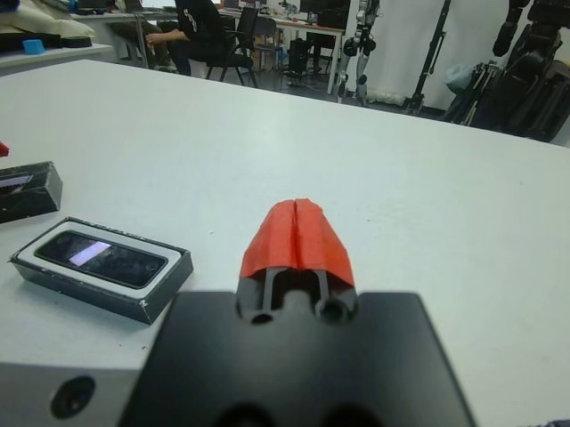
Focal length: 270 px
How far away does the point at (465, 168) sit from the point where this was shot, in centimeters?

38.0

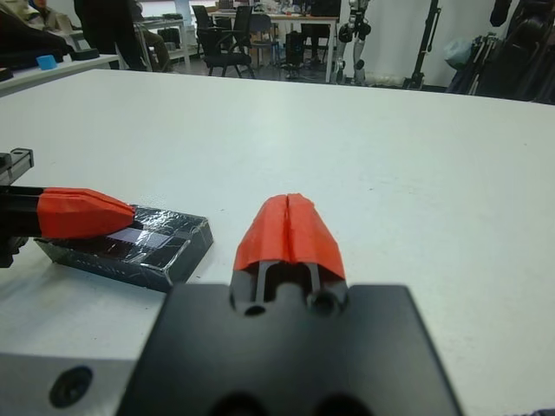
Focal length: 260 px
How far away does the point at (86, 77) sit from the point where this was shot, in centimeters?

64.3

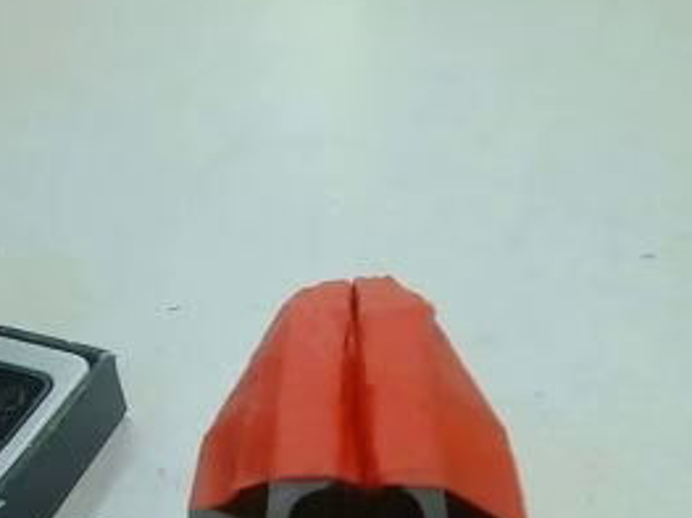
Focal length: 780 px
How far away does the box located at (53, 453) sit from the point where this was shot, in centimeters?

16.3

